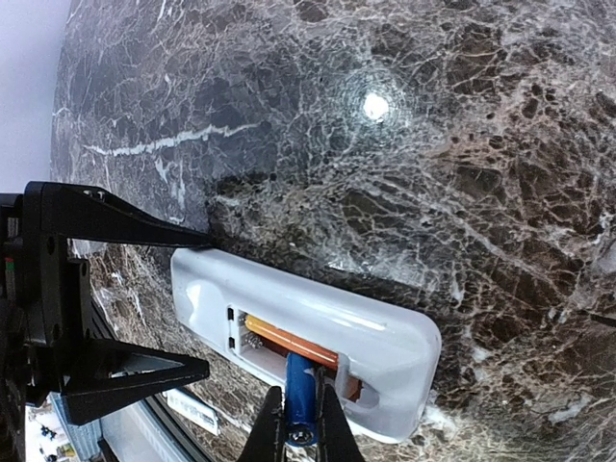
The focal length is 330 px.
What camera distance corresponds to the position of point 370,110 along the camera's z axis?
0.328ft

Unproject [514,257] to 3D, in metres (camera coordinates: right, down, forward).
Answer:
(0.060, 0.007, 0.078)

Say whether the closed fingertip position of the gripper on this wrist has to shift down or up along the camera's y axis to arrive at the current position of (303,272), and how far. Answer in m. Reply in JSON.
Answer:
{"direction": "up", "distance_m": 0.036}

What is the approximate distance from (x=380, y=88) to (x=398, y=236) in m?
0.048

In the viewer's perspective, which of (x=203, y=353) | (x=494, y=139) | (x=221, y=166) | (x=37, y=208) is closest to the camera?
(x=494, y=139)

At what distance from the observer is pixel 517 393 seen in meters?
0.079

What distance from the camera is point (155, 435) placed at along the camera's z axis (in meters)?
0.287

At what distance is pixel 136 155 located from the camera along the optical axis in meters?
0.210

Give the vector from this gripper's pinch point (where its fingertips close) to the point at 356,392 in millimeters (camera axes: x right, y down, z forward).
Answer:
(18, 0, 3)

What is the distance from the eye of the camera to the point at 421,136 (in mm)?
91

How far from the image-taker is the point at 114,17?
0.232m

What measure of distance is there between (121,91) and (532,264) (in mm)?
279

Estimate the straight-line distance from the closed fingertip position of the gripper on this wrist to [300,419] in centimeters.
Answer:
0.9

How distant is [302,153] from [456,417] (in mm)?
110

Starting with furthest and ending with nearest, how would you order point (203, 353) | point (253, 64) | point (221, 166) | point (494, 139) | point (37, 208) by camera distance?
point (203, 353) → point (221, 166) → point (253, 64) → point (37, 208) → point (494, 139)

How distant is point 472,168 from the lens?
0.083 meters

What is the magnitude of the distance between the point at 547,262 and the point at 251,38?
0.460 ft

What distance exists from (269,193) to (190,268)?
0.050 meters

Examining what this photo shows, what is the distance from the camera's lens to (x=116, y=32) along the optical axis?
0.227 metres

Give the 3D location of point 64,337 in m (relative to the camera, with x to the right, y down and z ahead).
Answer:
(-0.125, 0.056, 0.138)

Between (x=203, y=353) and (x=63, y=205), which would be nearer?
(x=63, y=205)

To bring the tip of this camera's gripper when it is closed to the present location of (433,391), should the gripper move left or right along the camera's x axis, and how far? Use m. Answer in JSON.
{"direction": "right", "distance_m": 0.046}

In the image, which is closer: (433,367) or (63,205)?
(433,367)

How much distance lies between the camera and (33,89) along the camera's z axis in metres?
0.413

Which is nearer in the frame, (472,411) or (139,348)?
(472,411)

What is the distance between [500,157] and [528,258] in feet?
0.095

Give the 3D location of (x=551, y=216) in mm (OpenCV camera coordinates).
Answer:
(67, -4, 70)
